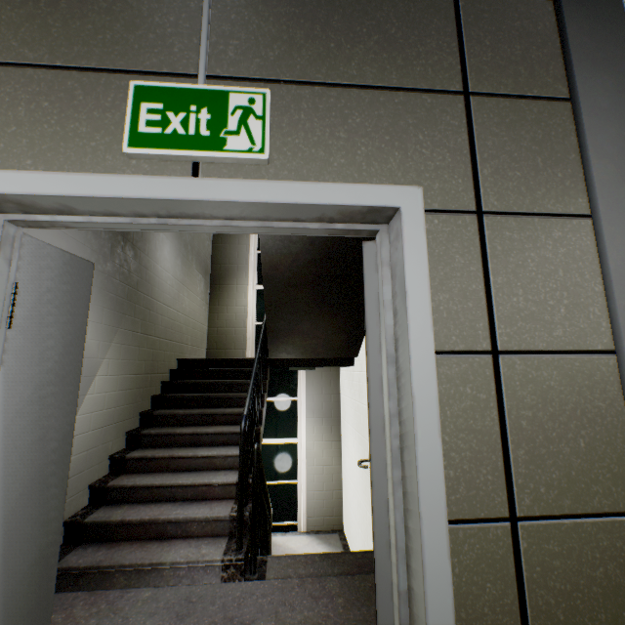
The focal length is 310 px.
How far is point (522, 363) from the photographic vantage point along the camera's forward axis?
3.40ft

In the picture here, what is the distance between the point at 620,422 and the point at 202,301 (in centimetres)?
658

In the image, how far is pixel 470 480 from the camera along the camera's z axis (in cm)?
96

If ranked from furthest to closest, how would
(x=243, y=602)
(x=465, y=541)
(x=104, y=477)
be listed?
(x=104, y=477) → (x=243, y=602) → (x=465, y=541)

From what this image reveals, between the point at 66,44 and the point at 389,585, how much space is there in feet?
7.27

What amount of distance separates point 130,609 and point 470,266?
2925 mm

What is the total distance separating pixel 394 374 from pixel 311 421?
20.4 ft

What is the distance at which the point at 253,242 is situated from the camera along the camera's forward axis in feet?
24.8

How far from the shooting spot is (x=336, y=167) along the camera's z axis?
3.65ft

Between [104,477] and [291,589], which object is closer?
[291,589]

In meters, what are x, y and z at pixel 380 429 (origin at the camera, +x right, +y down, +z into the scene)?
(0.25, 0.44, 1.17)

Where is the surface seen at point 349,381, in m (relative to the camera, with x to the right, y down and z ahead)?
(0.71, 1.33, 6.05)

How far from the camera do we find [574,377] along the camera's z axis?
1.04 m

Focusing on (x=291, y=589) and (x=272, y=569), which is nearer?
(x=291, y=589)

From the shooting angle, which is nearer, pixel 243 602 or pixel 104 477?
pixel 243 602

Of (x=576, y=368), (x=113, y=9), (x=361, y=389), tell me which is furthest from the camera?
(x=361, y=389)

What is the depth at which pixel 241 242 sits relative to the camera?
7.50m

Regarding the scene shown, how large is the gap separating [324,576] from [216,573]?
32.1 inches

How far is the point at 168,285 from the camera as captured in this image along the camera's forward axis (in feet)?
15.6

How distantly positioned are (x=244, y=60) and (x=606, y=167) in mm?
1408

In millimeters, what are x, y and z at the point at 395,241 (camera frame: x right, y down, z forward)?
(292, -250, 1104)

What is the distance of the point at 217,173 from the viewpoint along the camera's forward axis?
3.52 ft

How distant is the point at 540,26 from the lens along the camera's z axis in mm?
1302
